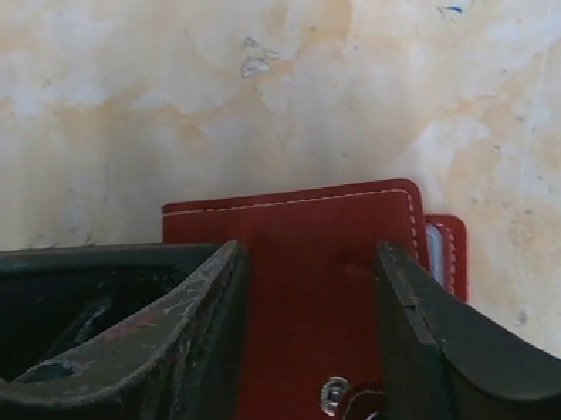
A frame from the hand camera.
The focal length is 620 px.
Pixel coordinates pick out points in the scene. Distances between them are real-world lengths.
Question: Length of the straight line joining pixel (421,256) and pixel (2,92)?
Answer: ~5.6 inches

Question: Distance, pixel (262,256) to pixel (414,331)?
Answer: ~2.8 inches

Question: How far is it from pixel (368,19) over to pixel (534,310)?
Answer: ~3.6 inches

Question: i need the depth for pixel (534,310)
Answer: ~6.1 inches

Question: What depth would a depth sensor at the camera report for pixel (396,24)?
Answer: ~6.6 inches

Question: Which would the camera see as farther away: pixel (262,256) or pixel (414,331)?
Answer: pixel (262,256)

